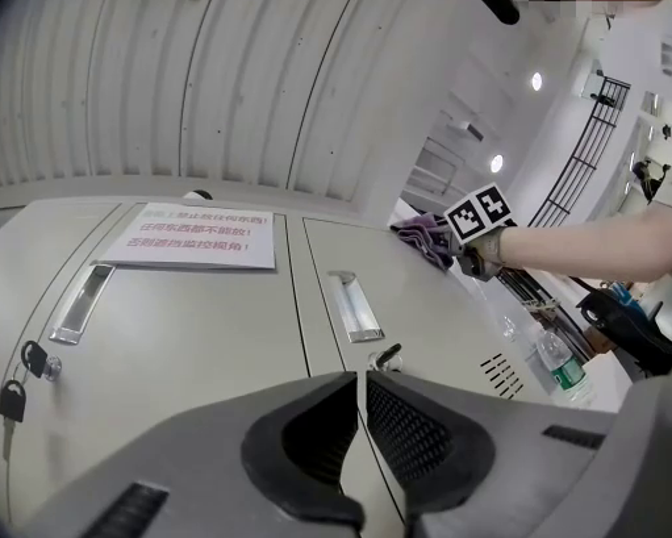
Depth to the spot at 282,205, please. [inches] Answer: About 48.0 inches.
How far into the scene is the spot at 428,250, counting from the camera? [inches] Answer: About 15.2 inches.
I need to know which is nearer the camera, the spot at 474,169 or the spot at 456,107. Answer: The spot at 456,107.
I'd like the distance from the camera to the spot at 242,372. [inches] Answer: About 5.5 inches.
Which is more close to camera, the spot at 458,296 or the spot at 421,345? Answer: The spot at 421,345.
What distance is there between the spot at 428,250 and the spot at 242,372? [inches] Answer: About 15.0 inches.
